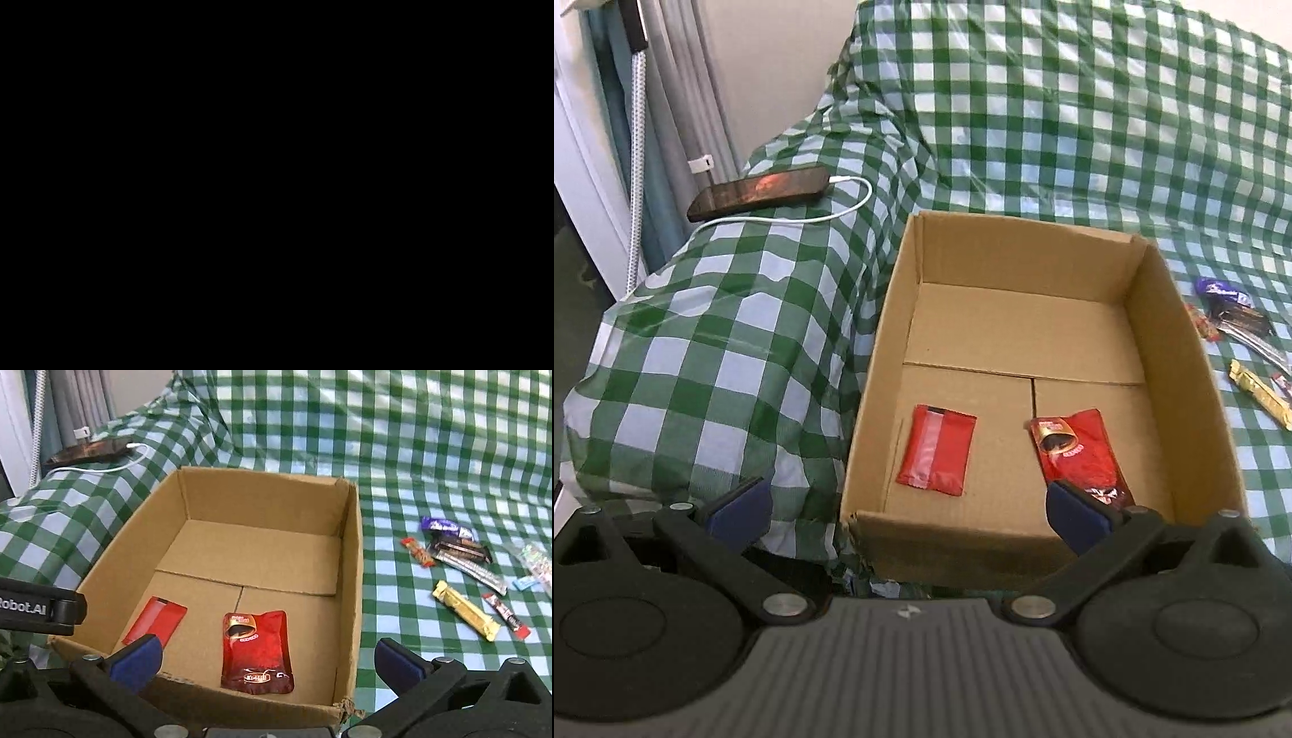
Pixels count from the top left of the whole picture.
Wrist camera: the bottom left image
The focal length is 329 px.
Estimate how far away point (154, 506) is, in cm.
44.5
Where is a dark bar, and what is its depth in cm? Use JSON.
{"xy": [458, 548], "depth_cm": 50.2}
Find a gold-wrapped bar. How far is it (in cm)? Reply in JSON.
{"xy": [467, 609], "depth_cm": 40.3}
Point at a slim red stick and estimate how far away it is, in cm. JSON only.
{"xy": [506, 617], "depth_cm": 39.9}
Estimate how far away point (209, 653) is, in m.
0.367
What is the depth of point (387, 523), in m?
0.588
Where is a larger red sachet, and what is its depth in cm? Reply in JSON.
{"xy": [256, 652], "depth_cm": 35.9}
